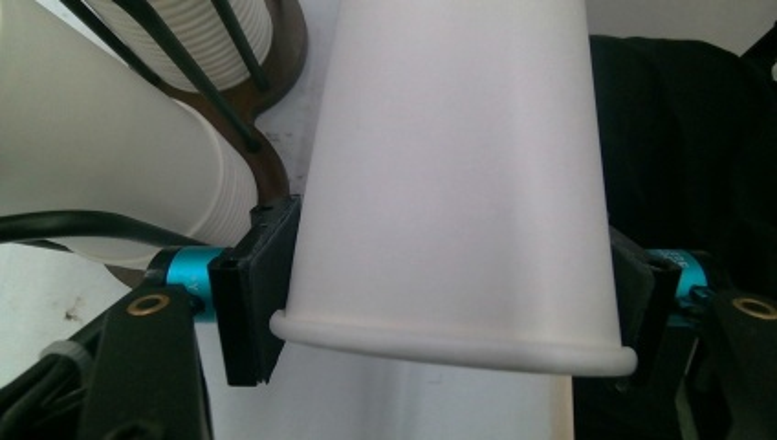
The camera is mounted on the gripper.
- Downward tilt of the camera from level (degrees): 78
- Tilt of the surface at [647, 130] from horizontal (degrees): 23
